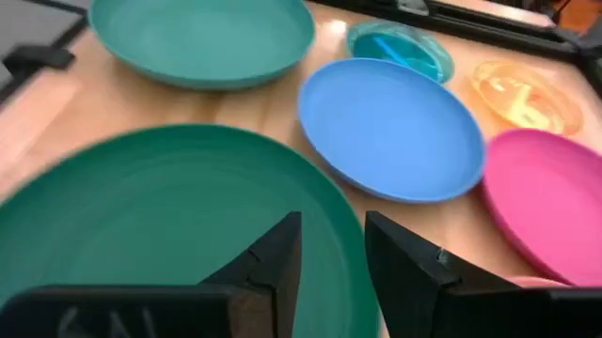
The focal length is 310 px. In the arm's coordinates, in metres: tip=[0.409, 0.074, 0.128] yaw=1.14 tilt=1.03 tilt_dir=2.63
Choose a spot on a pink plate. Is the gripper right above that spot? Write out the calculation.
Pink plate: pixel (542, 181)
Going straight down, the gripper lands at: (295, 311)
Error right in the image ≈ 0.265 m
Error up in the image ≈ 0.138 m
Image right, in the arm's axes = (cos(yaw), sin(yaw)) = (cos(1.14), sin(1.14)) = (0.418, 0.909)
Image up, in the arm's axes = (-sin(yaw), cos(yaw)) = (-0.909, 0.418)
Move = error right × image right + error up × image up = 0.265 × (0.418, 0.909) + 0.138 × (-0.909, 0.418) = (-0.015, 0.299) m
Target = tip + move = (0.409, 0.074) + (-0.015, 0.299) = (0.394, 0.373) m
Distance to move = √((-0.015)² + 0.299²) = 0.299 m
Lined up (within 0.02 m)? 0.299 ≥ 0.02, so no
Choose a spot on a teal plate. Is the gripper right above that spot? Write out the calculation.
Teal plate: pixel (205, 43)
Going straight down, the gripper lands at: (295, 311)
Error right in the image ≈ -0.116 m
Error up in the image ≈ 0.292 m
Image right, in the arm's axes = (cos(yaw), sin(yaw)) = (cos(1.14), sin(1.14)) = (0.418, 0.909)
Image up, in the arm's axes = (-sin(yaw), cos(yaw)) = (-0.909, 0.418)
Move = error right × image right + error up × image up = -0.116 × (0.418, 0.909) + 0.292 × (-0.909, 0.418) = (-0.314, 0.017) m
Target = tip + move = (0.409, 0.074) + (-0.314, 0.017) = (0.095, 0.091) m
Distance to move = √((-0.314)² + 0.017²) = 0.314 m
Lined up (within 0.02 m)? 0.314 ≥ 0.02, so no
